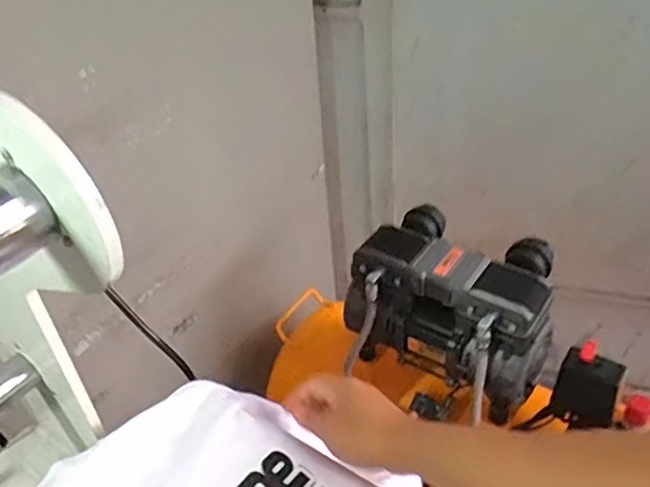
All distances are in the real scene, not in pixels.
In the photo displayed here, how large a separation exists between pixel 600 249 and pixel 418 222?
1.709ft

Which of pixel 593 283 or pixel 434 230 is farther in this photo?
pixel 593 283

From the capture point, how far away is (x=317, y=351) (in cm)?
110.1

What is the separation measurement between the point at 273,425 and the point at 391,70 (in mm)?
743

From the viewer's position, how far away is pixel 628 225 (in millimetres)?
1212

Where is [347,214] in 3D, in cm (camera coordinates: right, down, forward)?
(4.9, -6.1, 132.9)

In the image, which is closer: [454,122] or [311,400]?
[311,400]

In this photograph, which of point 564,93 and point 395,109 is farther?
point 395,109

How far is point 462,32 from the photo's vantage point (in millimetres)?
1028

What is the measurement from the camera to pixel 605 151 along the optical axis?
43.99 inches

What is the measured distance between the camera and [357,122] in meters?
1.22

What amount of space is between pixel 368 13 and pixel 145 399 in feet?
2.35

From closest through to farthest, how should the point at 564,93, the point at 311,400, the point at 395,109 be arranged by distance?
the point at 311,400 → the point at 564,93 → the point at 395,109

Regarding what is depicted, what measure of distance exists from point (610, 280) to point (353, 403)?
927 millimetres

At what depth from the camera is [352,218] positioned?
1333mm

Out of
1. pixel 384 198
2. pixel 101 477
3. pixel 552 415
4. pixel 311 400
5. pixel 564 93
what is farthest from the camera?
pixel 384 198

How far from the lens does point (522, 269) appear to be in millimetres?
823

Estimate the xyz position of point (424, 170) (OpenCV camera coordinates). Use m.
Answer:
(0.200, -0.146, 1.241)

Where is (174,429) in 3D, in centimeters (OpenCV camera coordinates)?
(-13.6, 16.8, 56.4)

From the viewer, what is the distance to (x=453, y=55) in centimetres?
106.8

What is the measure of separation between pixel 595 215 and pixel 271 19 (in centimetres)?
71.5

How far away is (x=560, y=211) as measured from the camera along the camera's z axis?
1.21 metres

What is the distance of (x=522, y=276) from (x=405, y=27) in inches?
19.09
